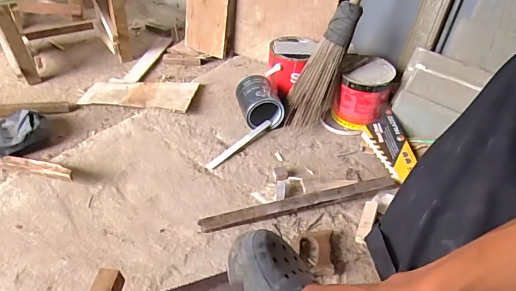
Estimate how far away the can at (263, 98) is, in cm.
112.4
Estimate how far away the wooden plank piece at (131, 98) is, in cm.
122.1
